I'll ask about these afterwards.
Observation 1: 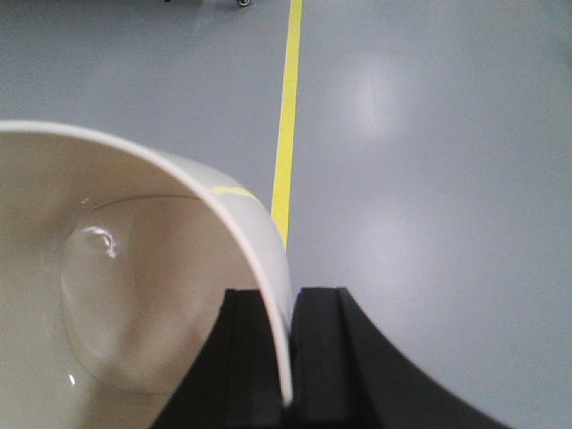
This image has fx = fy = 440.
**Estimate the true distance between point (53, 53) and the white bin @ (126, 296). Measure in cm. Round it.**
202 cm.

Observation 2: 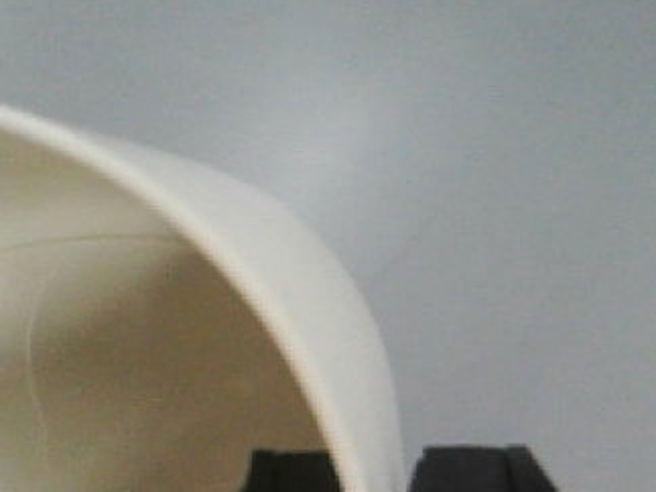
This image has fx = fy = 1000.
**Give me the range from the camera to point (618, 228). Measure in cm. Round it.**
140 cm.

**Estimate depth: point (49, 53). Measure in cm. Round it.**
157 cm.

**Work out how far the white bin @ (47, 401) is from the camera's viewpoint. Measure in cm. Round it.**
19 cm.

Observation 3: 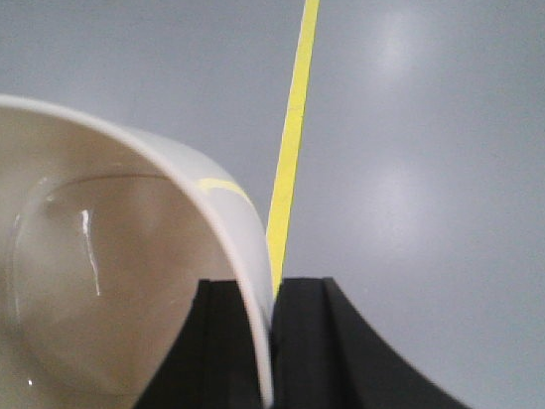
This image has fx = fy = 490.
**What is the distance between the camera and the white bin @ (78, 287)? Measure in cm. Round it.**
19 cm.

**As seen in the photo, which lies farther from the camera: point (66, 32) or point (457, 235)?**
Point (66, 32).

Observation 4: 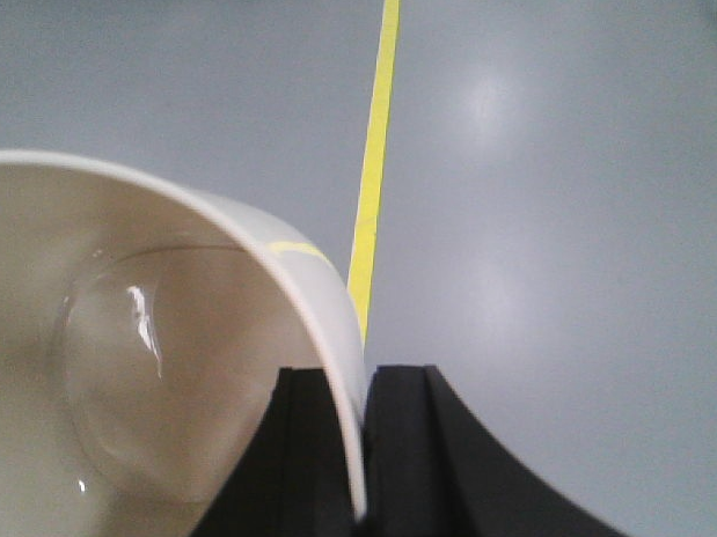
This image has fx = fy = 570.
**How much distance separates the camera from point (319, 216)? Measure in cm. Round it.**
143 cm.

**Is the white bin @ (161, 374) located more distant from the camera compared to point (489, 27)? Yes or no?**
No.

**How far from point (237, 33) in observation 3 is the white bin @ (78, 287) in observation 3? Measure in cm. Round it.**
172 cm.

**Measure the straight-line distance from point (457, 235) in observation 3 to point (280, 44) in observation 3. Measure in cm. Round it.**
92 cm.

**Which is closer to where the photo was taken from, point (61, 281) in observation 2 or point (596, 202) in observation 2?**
Point (61, 281) in observation 2.

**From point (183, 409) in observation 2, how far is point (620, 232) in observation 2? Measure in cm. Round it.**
128 cm.

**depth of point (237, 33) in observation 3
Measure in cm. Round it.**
177 cm.

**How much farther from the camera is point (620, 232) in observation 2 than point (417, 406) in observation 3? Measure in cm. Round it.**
132 cm.

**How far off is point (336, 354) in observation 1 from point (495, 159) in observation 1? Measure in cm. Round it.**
161 cm.

